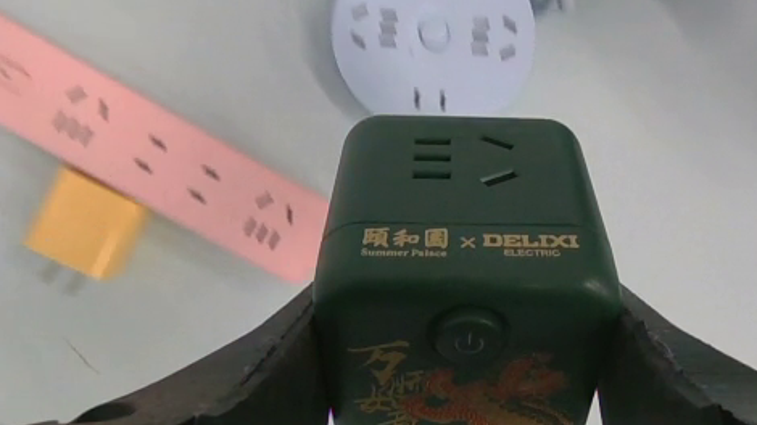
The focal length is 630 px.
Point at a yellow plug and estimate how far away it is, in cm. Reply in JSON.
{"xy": [86, 227], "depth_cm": 29.5}
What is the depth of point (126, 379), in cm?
32.3
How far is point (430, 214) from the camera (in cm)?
12.0
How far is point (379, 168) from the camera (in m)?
0.132
